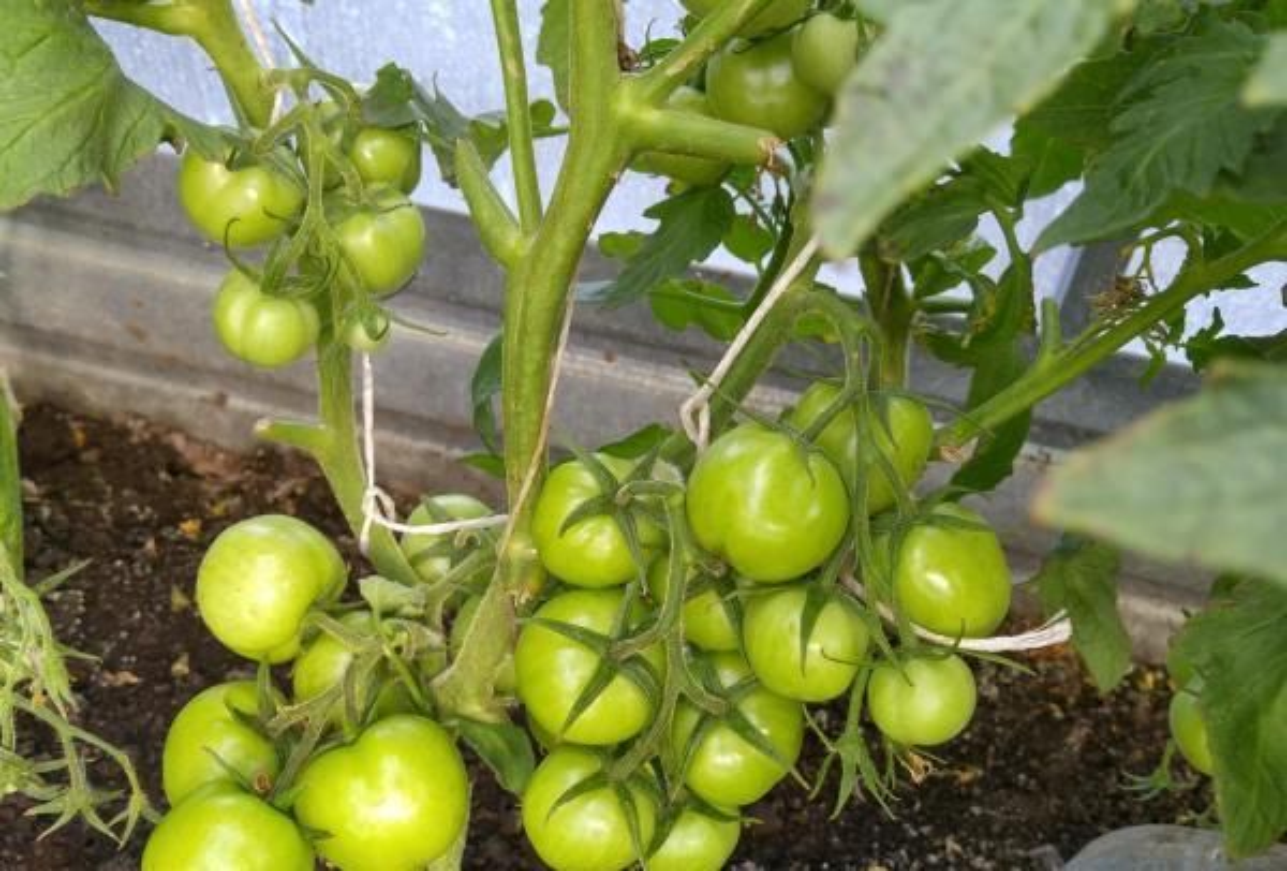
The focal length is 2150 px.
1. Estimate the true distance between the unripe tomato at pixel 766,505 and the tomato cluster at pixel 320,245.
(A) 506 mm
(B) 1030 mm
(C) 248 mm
(C) 248 mm
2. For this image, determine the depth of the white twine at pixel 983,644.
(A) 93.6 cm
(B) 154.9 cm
(A) 93.6 cm
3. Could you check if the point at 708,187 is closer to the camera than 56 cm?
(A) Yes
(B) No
(B) No
